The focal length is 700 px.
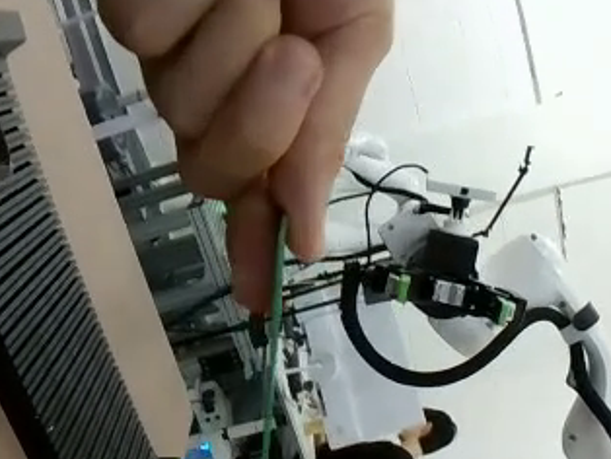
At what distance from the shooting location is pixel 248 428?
8.959ft

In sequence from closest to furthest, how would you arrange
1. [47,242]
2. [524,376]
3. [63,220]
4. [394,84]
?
[47,242], [63,220], [394,84], [524,376]

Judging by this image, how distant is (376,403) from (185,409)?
1763 millimetres

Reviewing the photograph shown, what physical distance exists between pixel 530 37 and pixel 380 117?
107.7cm

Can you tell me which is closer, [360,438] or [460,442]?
[360,438]

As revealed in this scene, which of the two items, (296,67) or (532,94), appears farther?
(532,94)

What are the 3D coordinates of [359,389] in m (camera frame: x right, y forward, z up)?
(0.202, 2.565, -0.596)

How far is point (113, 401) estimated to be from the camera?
0.598m

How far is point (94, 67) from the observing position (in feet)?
12.518

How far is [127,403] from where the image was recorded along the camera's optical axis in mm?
633

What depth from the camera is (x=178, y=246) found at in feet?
8.011

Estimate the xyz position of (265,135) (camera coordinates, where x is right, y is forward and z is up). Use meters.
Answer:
(-0.011, 0.195, 0.027)

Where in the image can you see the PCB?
[269, 384]

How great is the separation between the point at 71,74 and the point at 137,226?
5.554ft

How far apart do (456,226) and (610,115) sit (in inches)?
159.20

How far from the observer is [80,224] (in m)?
0.682

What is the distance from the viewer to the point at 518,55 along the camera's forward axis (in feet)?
13.724

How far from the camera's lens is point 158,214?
96.58 inches
